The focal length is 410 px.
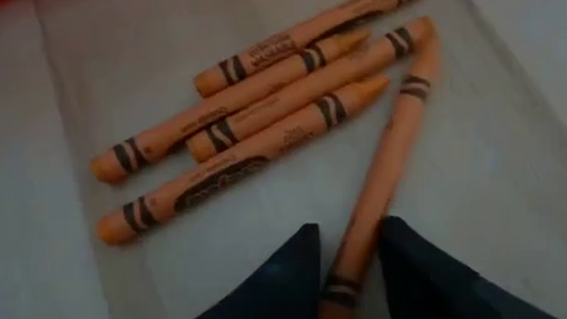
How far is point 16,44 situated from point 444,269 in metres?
0.153

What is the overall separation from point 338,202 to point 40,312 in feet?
0.281

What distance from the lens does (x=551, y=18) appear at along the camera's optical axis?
0.123 metres

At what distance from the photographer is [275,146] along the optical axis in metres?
0.116

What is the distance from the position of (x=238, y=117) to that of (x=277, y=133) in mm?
13

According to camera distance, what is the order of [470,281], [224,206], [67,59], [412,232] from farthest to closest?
1. [67,59]
2. [224,206]
3. [412,232]
4. [470,281]

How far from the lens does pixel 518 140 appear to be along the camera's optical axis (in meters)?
0.111

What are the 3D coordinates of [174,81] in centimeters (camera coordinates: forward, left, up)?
(13.3, 3.4, 2.5)

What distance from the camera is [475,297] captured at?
0.205 ft

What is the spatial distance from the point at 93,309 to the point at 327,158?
7.5cm

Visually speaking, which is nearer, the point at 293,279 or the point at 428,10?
the point at 293,279

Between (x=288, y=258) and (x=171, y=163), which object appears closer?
(x=288, y=258)

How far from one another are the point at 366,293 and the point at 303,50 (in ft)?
0.239

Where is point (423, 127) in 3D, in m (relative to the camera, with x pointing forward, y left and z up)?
(0.116, -0.041, 0.009)

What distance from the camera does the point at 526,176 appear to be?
0.107 m

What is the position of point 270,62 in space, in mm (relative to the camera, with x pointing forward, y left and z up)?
(127, 4, 30)

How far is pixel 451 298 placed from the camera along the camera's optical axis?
0.205 feet

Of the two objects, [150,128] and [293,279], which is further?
[150,128]

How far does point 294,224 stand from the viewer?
0.112m

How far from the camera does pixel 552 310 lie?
95 mm

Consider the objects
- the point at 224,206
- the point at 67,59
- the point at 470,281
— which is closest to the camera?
the point at 470,281

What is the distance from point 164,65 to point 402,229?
9.1 centimetres

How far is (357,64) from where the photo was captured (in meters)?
0.121
